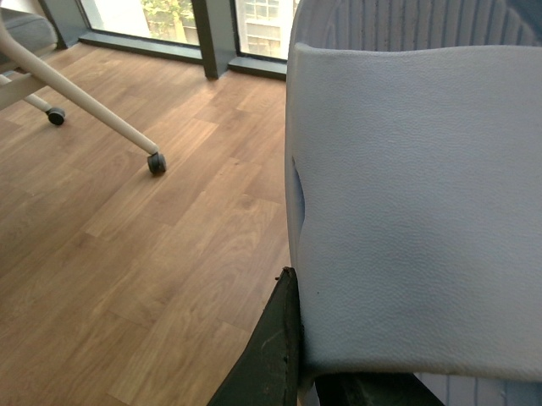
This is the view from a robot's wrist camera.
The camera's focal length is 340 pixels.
depth to point (268, 273): 70.3cm
Euclidean point (526, 133)–the caster seen at (155, 161): 94.8cm
nearest to cam (point (205, 258)|the caster seen at (155, 161)): point (205, 258)
camera depth of point (177, 145): 103.3cm
nearer item, point (183, 125) vs point (53, 235): point (53, 235)
est. distance point (389, 299) to point (183, 125): 112.4cm
sensor-to-point (526, 133) distance: 6.8cm
measured depth of point (389, 299): 6.2cm
